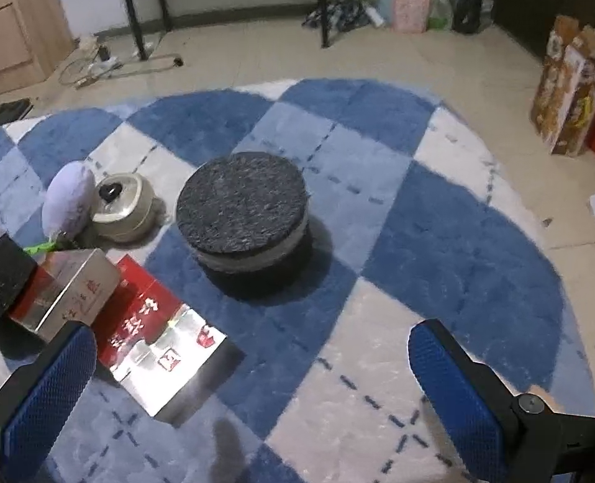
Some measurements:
[request] Depth-wise, the spot at pixel <441, 247> or the spot at pixel <286, 461>: which comes first? Use a full sentence.
[reply] Out of the spot at pixel <441, 247> and the spot at pixel <286, 461>, closest to the camera is the spot at pixel <286, 461>.
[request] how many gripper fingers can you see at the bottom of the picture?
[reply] two fingers
[request] The spot at pixel <474, 302> and the rug @ <433, 223>: which is further from the camera? Use a full sentence.
[reply] Of the spot at pixel <474, 302> and the rug @ <433, 223>, the one sitting further away is the rug @ <433, 223>.
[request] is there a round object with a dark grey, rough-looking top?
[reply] yes, there's one near the middle of the view.
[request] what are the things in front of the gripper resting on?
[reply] they're on a soft cloth or rug with a diamond pattern.
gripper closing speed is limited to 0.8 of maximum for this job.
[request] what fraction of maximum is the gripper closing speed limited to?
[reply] it's limited to 0.8 of maximum.
[request] What is the true 3D distance from the rug @ <433, 223> to the spot at pixel <212, 482>? Use a full sentence.
[reply] The actual distance between the rug @ <433, 223> and the spot at pixel <212, 482> is close to 19.6 cm.
[request] Tell me the distance from the viewpoint to the spot at pixel <207, 310>. Use a full sentence.
[reply] The range from the camera to the spot at pixel <207, 310> is 21.3 cm.
